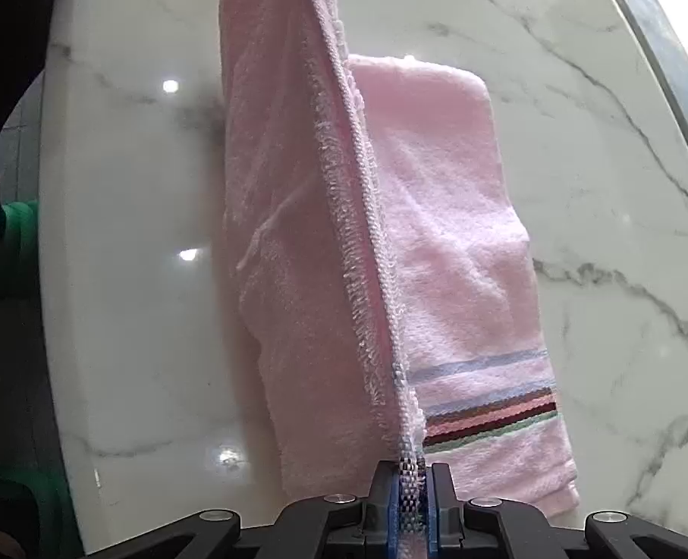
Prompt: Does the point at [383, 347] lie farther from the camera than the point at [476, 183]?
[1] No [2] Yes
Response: [1] No

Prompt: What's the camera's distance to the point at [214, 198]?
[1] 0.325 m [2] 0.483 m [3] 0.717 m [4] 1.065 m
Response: [1] 0.325 m

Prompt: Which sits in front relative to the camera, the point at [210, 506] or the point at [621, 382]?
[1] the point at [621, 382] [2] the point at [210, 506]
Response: [2] the point at [210, 506]

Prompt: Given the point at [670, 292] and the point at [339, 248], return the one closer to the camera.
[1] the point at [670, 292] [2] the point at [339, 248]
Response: [2] the point at [339, 248]

